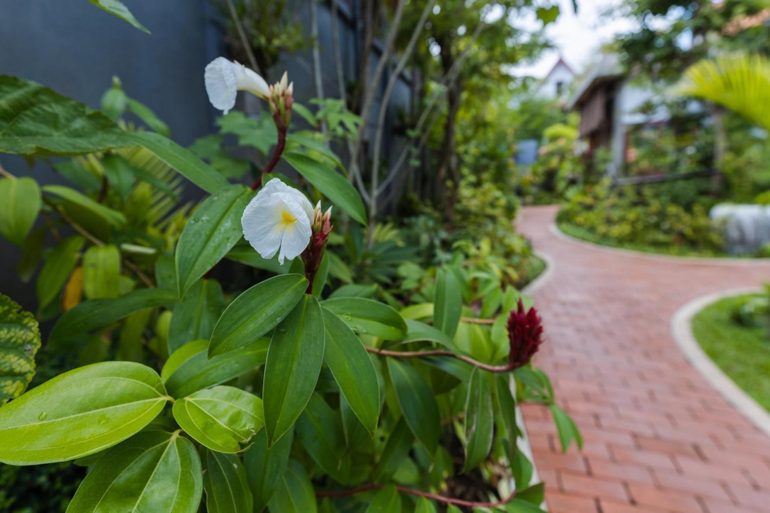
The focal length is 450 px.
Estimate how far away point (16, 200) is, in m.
0.57
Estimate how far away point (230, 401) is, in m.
0.38
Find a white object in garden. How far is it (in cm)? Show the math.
Position in the image: (278, 221)
Endpoints: (278, 178), (278, 262)
Span in the image = 262 - 178 = 84 px
Real span ≈ 6.8 cm
Depth = focal length × real span / span in the image = 450 × 6.8 / 84 = 36.4 cm
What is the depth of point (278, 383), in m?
0.35
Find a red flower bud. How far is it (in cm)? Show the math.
Position in the image: (523, 335)
Endpoints: (520, 299), (520, 366)
Span in the image = 366 - 299 = 67 px
Real span ≈ 7.6 cm
Depth = focal length × real span / span in the image = 450 × 7.6 / 67 = 51.0 cm
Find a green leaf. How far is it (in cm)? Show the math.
Position in the image: (292, 366)
Endpoints: (270, 445), (310, 295)
Span in the image = √((310 - 270)² + (445 - 295)²) = 155 px
Real span ≈ 12.3 cm
Depth = focal length × real span / span in the image = 450 × 12.3 / 155 = 35.7 cm
